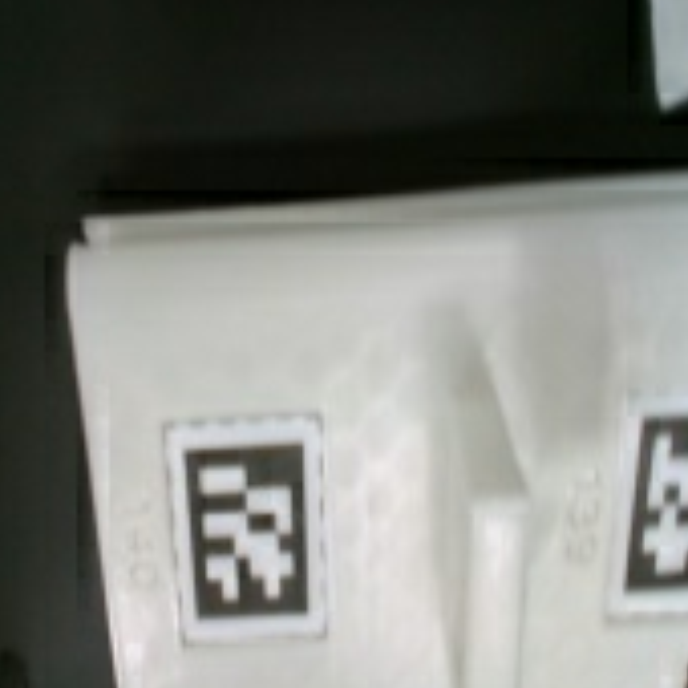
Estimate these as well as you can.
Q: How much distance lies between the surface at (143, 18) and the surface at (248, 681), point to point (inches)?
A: It's about 2.6 inches.
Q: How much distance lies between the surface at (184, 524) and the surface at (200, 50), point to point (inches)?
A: It's about 1.7 inches.
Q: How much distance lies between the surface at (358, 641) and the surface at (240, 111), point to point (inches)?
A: It's about 2.2 inches.
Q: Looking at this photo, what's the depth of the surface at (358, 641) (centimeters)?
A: The camera is 11.3 centimeters from the surface at (358, 641).
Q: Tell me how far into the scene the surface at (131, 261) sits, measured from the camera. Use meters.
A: Estimated at 0.098 meters.
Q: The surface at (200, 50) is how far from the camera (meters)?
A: It's roughly 0.102 meters from the lens.
